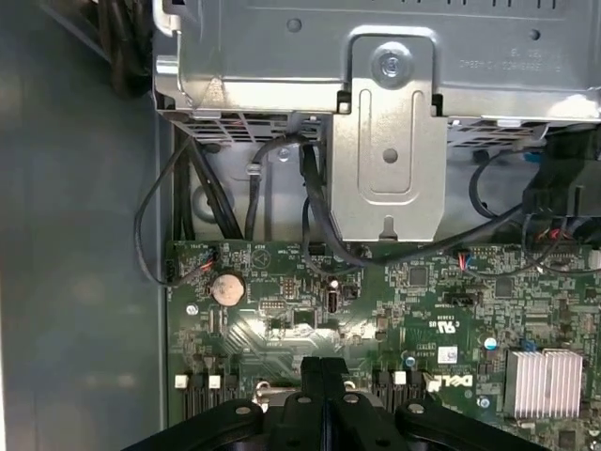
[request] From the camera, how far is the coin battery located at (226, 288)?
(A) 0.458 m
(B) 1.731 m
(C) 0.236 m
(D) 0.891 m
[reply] C
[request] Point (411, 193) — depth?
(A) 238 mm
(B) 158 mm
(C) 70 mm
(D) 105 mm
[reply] B
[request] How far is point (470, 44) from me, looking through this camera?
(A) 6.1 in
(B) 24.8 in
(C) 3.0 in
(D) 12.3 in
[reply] A
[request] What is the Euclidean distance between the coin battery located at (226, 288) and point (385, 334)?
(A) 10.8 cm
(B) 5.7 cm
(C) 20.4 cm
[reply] A
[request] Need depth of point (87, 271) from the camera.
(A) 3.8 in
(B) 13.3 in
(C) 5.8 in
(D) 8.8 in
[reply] C
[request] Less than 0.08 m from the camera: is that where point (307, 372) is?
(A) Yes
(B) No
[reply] B
